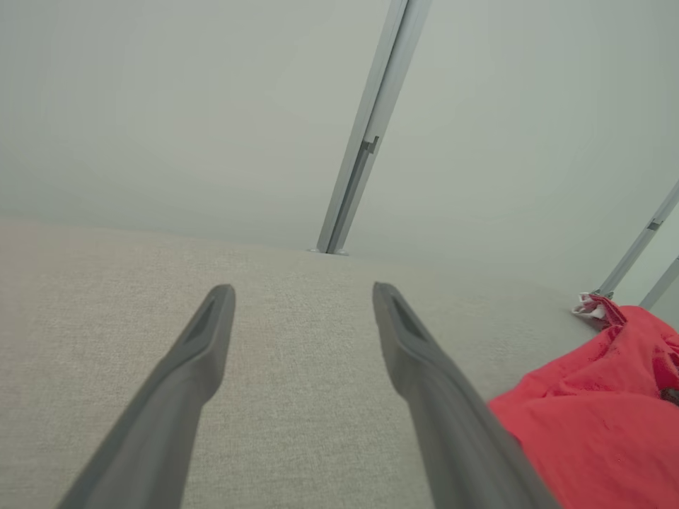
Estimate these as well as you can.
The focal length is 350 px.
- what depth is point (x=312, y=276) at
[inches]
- 15.0 in
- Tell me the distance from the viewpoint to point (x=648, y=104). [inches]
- 35.0 in
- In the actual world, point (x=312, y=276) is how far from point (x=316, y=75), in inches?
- 16.4 in
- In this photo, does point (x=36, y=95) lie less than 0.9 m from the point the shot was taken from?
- Yes
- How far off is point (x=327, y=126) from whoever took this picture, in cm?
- 66.6 cm
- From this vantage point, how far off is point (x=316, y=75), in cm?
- 61.8 cm
